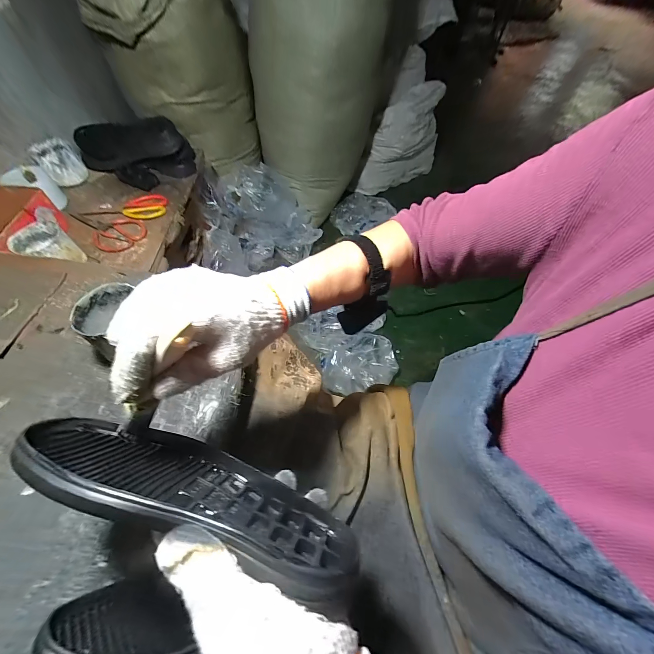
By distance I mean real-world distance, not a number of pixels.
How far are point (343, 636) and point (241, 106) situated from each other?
151.4 centimetres

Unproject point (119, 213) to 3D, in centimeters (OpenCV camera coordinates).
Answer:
(-51.6, -28.2, 69.6)

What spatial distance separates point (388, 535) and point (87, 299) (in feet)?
1.768

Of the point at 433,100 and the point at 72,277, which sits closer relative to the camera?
the point at 72,277

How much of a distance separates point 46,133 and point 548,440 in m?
1.268

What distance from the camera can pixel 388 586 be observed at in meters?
0.351

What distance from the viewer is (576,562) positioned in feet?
0.496

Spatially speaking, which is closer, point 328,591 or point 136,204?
point 328,591

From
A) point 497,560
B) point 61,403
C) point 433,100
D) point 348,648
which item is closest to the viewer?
point 348,648

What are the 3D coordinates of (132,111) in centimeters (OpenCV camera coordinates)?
(-77.6, -85.8, 111.5)

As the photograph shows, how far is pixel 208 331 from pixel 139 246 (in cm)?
58.2

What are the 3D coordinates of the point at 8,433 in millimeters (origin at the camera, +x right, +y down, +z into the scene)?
(-426, 142, 374)

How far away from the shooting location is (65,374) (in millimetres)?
427

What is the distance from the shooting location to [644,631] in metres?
0.136

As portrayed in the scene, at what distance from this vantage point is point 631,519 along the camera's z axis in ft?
0.488

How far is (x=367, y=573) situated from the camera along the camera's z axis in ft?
1.194

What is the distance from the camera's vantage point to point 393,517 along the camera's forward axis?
38.6cm

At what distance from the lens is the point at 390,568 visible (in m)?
0.360

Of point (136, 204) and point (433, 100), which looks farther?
point (433, 100)

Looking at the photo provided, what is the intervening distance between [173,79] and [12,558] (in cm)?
125.5

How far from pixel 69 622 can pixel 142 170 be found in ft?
3.032

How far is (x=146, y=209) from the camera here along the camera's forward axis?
2.322 feet

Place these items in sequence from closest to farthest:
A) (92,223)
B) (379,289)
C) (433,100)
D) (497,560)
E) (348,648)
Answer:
(348,648) → (497,560) → (379,289) → (92,223) → (433,100)
